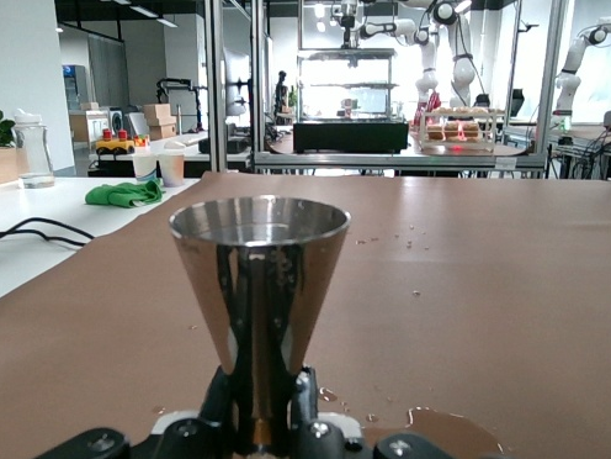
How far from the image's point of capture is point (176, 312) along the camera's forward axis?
503 millimetres

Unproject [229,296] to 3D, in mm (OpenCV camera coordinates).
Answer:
(-18, 16, 112)

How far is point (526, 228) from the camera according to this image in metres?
0.84

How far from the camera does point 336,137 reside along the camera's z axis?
206.0 centimetres

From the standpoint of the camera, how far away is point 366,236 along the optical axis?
0.79 meters

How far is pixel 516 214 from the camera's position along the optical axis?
3.122 ft

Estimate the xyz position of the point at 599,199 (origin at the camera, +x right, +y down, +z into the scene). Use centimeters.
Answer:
(66.3, -6.8, 108.7)

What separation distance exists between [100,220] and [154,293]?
17.93 inches

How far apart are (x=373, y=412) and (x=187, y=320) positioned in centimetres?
22.5

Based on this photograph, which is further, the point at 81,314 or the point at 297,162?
the point at 297,162

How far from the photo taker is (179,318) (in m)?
0.49

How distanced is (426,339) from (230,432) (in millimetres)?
340

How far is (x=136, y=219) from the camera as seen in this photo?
903 millimetres

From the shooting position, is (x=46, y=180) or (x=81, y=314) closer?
(x=81, y=314)

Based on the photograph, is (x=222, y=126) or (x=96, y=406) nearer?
(x=96, y=406)

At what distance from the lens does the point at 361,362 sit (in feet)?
1.34

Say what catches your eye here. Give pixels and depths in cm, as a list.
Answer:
- narrow waist (259,404): 12.8 cm

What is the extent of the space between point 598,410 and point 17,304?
560mm
